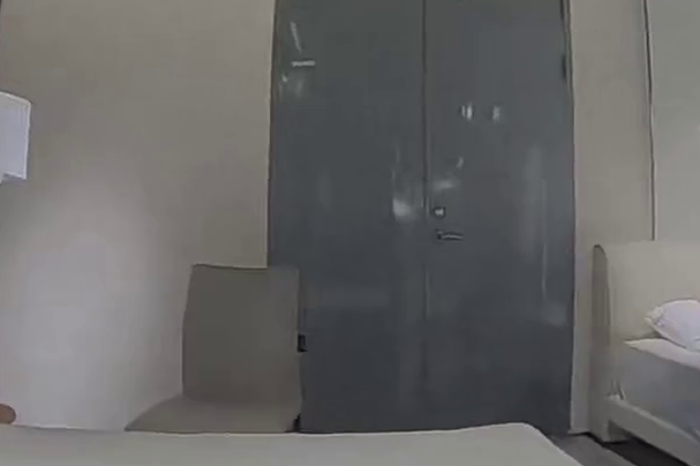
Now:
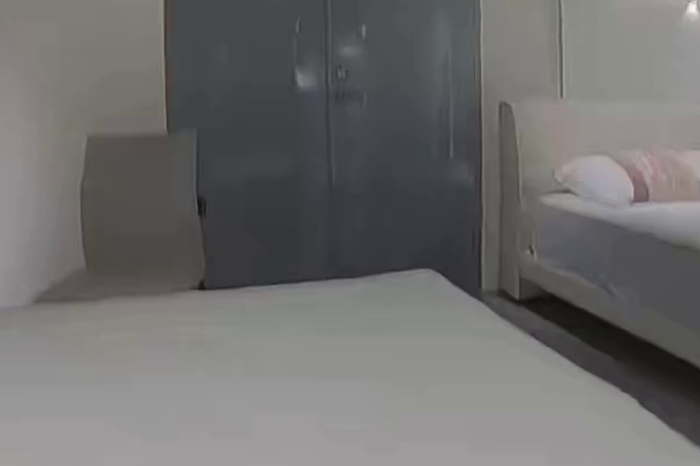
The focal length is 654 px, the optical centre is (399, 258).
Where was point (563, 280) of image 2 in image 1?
[651, 425]
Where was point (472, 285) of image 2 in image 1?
[558, 427]
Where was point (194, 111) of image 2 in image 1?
[294, 243]
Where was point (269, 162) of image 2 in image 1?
[365, 296]
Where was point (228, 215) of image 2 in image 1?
[326, 349]
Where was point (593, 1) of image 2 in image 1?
[684, 142]
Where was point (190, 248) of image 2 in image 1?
[288, 384]
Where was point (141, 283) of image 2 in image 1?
[238, 412]
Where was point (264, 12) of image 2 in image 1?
[366, 150]
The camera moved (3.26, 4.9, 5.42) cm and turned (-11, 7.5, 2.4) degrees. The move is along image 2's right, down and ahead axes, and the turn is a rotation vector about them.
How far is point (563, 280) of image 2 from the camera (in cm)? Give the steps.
Match in image 1: (651, 425)
Lens distortion: too large to triangulate
Depth ≈ 262.9 cm
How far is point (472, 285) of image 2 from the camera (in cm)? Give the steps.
Match in image 1: (558, 427)
Lens distortion: small
With the camera's turn undone = (558, 427) rotated by (11, -7.5, -2.4) degrees = (470, 291)
Parallax in y = 291 - 285 = 6 px, too small to triangulate
Depth ≈ 320.3 cm
